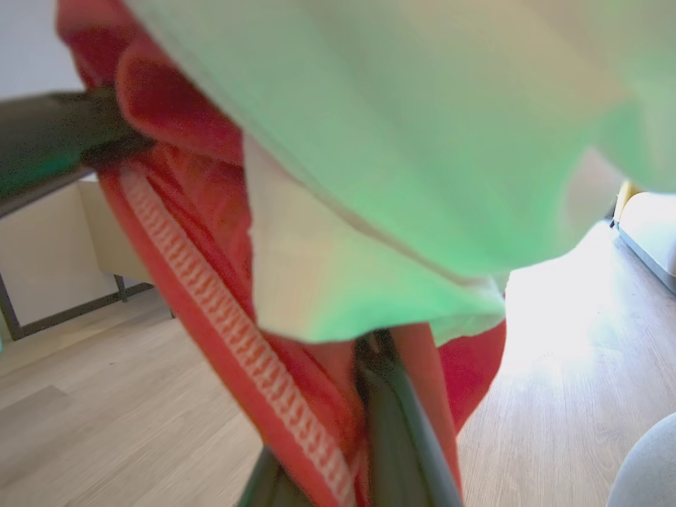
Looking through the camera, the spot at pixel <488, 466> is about 0.702 metres away.
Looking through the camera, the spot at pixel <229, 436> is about 0.804 metres away.
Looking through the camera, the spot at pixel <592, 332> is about 1.169 metres away.
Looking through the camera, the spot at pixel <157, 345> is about 1.182 metres away.
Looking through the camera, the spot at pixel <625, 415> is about 0.813 metres away.
